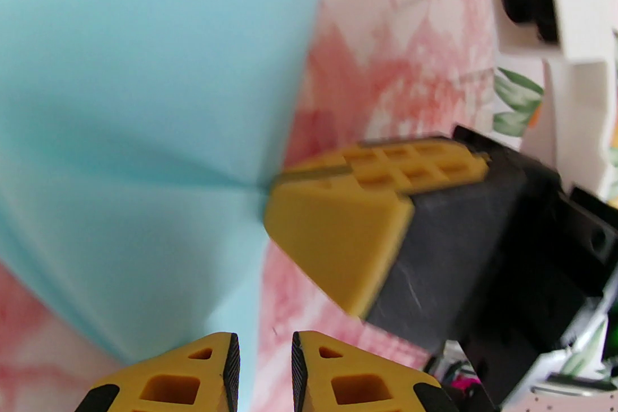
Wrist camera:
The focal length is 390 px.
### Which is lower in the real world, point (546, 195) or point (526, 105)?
point (526, 105)

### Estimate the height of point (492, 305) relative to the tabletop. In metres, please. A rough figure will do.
0.07 meters

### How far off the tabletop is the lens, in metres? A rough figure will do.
0.07 meters

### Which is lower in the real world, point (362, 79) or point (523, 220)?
point (362, 79)

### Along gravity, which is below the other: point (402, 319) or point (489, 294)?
point (402, 319)

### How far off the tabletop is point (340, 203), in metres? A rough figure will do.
0.03 meters

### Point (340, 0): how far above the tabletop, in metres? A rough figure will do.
0.00 meters

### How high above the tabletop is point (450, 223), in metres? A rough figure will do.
0.05 meters

